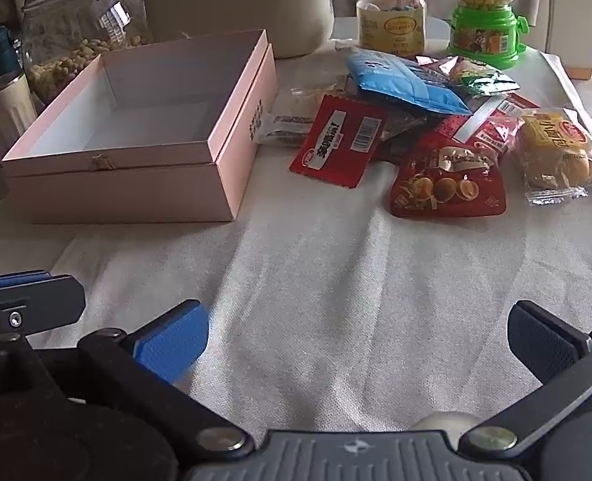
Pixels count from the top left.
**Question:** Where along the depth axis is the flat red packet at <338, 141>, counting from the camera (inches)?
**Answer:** 13.9

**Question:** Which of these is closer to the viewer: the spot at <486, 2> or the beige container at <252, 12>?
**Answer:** spot at <486, 2>

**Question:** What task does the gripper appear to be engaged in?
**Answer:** Sorting or packing packaged snacks

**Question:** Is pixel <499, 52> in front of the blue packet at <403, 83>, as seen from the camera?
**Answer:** no

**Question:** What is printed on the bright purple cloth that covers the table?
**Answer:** The cloth covering the table is not purple; it is a plain whitish-grey.

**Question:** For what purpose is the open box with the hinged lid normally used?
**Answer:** Storing items

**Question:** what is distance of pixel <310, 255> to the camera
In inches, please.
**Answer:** 11.5

